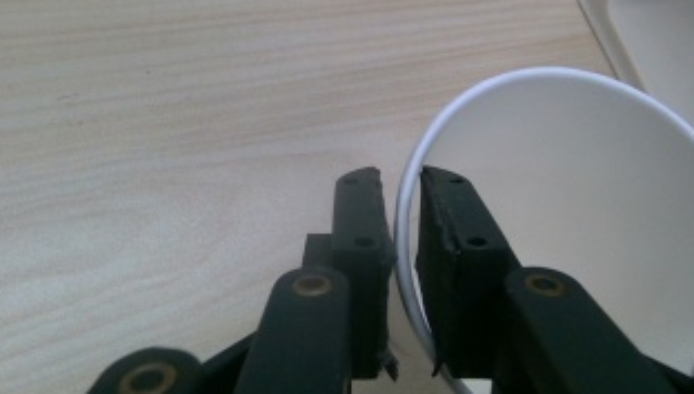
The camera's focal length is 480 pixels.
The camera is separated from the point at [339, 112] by 197 mm.
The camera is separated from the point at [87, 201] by 166 mm.
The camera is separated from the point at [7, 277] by 154 mm.
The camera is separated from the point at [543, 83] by 138 mm.
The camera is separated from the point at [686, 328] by 130 mm.
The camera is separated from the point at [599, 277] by 169 mm.
